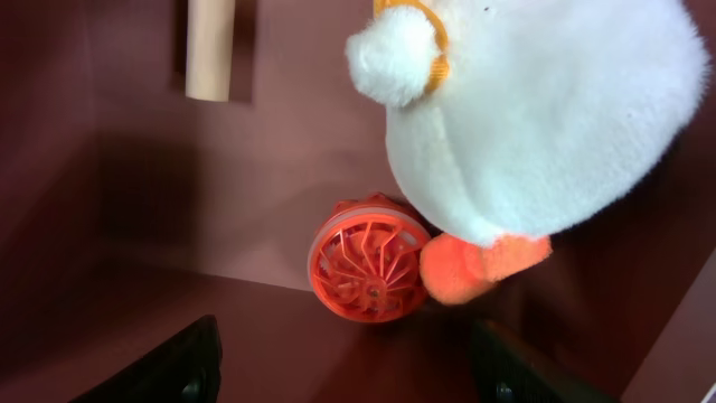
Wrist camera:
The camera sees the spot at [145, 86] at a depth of 14.4 cm.
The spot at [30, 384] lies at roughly 11.9 cm from the camera.
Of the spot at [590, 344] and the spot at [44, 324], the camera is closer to the spot at [590, 344].
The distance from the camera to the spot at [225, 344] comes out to 14.2 cm.
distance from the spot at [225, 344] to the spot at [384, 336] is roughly 6.6 cm
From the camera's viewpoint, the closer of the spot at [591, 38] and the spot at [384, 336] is the spot at [591, 38].
